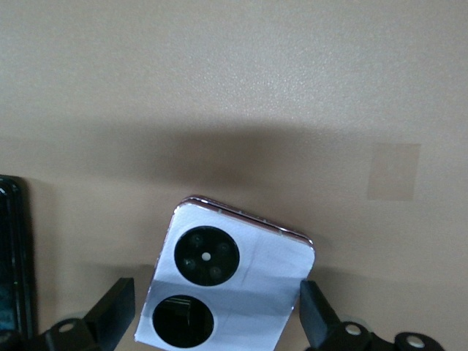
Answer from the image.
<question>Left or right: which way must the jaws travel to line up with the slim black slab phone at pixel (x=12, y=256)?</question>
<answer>left</answer>
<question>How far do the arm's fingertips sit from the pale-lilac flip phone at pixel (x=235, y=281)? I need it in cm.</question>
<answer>2.7 cm</answer>
